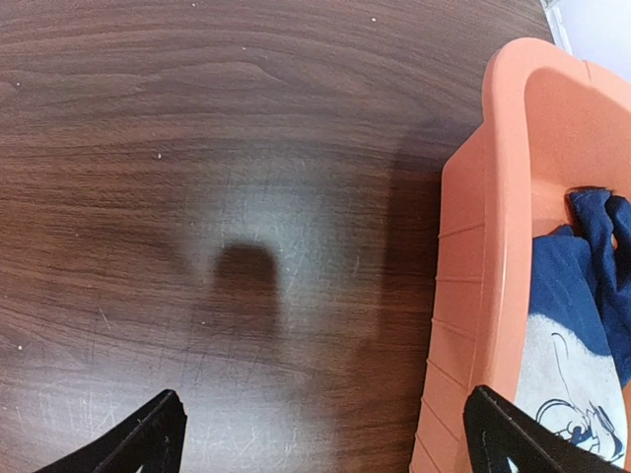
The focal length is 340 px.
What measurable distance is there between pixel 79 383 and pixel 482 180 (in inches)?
10.13

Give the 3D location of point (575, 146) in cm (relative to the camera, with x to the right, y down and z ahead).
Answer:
(16.5, -5.7, 16.8)

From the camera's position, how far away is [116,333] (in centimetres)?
16.7

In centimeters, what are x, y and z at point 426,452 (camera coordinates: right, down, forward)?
(6.2, 12.9, 16.1)

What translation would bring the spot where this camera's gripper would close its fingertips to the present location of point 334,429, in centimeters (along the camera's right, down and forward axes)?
(0.7, 6.8, 9.3)

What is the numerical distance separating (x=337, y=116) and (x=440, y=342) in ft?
0.49

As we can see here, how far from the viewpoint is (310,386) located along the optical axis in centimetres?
18.5

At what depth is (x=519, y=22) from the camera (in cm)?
25.6

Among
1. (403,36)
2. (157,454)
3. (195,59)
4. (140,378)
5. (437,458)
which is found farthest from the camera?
(403,36)

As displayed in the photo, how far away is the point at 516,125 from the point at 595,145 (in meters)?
0.12

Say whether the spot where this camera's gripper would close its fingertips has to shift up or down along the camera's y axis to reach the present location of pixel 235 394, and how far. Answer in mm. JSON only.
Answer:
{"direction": "down", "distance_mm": 40}

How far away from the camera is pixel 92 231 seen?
16.9 centimetres

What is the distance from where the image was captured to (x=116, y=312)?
16.8 cm

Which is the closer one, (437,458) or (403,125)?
(437,458)

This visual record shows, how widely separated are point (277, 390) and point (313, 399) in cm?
2.2

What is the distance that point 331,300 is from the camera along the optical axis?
0.633 feet

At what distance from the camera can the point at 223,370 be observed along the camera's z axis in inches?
6.97

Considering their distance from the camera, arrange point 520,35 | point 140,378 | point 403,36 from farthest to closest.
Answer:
1. point 520,35
2. point 403,36
3. point 140,378

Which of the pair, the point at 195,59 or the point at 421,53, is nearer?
the point at 195,59

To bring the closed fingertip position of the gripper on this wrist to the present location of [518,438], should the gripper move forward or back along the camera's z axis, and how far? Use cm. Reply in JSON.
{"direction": "back", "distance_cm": 3.3}

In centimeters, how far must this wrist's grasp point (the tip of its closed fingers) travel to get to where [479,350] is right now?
5.5

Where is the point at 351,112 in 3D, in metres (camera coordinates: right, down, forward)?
(0.020, -0.079, 0.207)

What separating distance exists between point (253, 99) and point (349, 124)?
63 mm

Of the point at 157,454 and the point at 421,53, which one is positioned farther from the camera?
the point at 421,53

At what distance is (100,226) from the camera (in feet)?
0.56

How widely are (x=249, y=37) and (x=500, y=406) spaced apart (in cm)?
24.1

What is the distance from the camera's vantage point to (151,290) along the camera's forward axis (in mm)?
174
